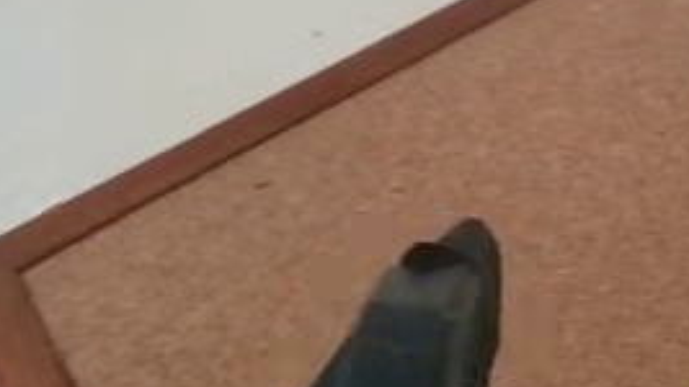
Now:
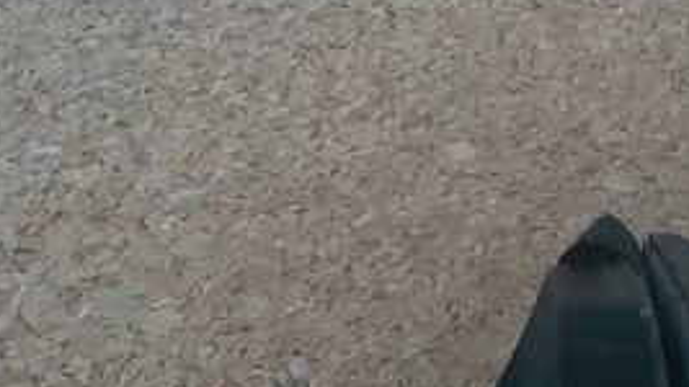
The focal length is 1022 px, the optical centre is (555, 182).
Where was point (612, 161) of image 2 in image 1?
out of view
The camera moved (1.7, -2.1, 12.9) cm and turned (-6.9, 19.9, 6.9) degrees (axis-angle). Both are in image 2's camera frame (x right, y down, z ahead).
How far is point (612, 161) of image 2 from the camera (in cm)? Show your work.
In image 1: out of view, so can't triangulate
Depth ≈ 12.1 cm
